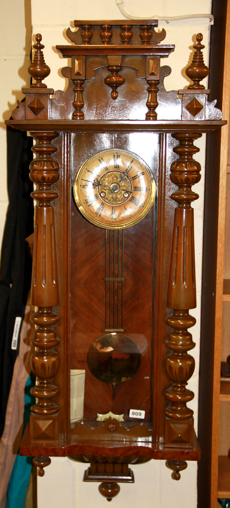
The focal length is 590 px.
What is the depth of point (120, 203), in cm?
128.5
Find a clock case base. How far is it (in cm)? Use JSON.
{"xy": [108, 449], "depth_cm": 127.7}
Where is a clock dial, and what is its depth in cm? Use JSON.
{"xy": [114, 189], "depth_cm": 128.2}
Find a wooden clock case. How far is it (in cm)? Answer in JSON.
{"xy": [148, 248], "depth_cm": 131.7}
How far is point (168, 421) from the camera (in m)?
1.290
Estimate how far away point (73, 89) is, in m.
1.228
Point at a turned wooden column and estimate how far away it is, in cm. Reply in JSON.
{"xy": [45, 294], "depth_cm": 125.9}
